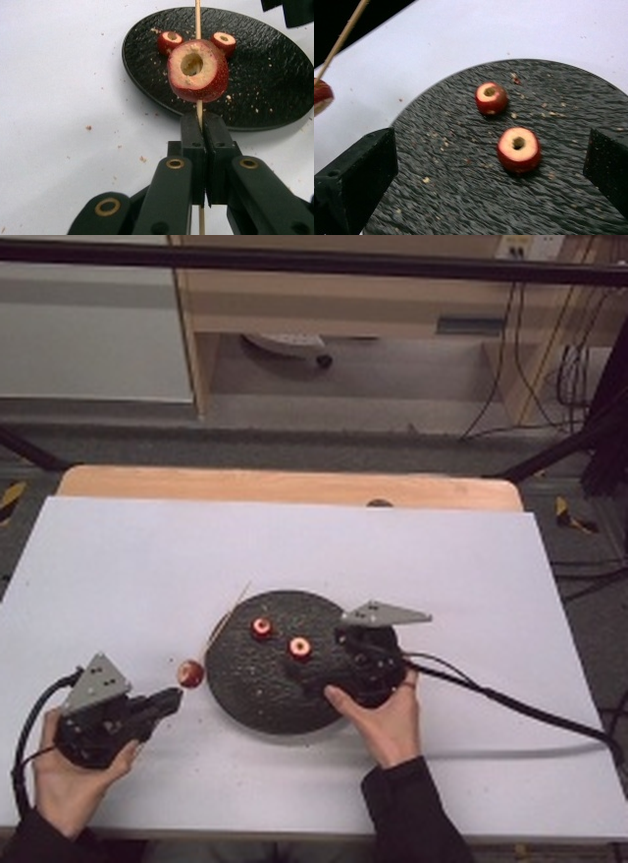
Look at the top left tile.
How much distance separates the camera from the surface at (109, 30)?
11.0in
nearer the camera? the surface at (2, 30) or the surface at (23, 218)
The surface at (23, 218)
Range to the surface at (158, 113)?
7.8in
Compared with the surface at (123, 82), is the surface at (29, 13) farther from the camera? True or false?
True
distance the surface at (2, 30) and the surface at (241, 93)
11.1in
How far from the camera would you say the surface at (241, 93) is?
8.1in
